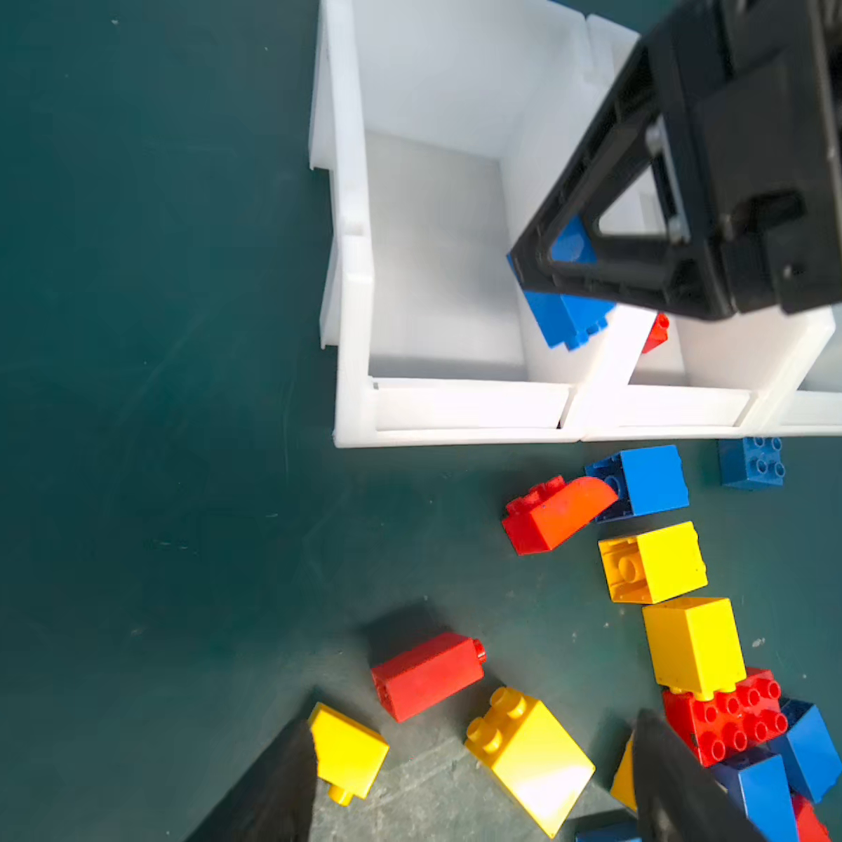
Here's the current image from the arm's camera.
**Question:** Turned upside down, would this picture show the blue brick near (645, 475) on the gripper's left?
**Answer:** yes

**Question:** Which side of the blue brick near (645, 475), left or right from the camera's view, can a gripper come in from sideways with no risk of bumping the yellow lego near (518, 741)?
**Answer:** right

